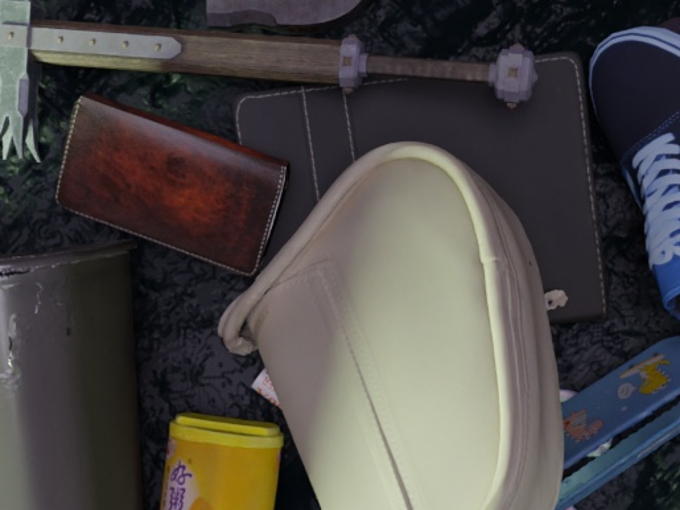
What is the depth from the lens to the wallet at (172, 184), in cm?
68.9
